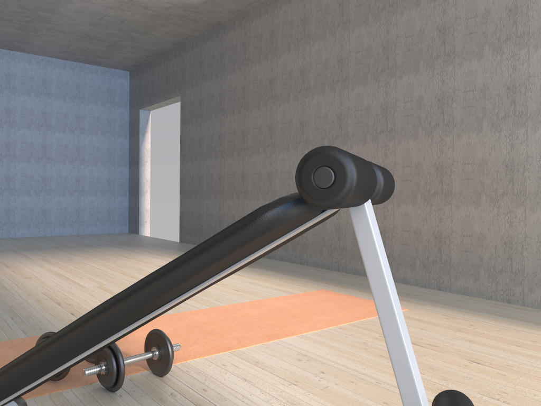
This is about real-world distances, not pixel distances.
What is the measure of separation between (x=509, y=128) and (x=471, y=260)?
91cm

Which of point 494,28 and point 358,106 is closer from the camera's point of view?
point 494,28

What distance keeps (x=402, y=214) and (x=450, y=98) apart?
0.93 m

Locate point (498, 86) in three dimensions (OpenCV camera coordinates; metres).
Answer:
(1.49, -0.76, 3.07)

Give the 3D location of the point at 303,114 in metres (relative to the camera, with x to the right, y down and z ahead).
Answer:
(0.32, -0.86, 4.56)

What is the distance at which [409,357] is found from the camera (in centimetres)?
74

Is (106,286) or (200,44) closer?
(106,286)

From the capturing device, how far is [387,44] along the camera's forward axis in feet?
12.4

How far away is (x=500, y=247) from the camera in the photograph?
3.06 meters

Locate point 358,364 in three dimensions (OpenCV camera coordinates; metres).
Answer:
(0.36, 0.66, 1.90)

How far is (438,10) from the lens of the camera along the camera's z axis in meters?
3.41

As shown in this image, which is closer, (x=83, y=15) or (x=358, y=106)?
(x=358, y=106)

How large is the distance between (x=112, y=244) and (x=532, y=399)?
5.49m

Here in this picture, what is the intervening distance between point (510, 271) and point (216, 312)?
1889 millimetres

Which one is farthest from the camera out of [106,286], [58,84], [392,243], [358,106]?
[58,84]

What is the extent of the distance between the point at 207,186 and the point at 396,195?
2921 millimetres

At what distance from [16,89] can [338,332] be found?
21.7 ft

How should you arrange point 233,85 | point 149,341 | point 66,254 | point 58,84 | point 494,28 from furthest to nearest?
point 58,84, point 233,85, point 66,254, point 494,28, point 149,341

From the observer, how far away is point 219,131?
577cm

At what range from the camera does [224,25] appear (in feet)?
18.6

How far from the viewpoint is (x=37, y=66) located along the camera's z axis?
7158 mm

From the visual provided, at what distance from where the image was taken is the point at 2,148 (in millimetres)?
6892

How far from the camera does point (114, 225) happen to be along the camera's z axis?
7947mm
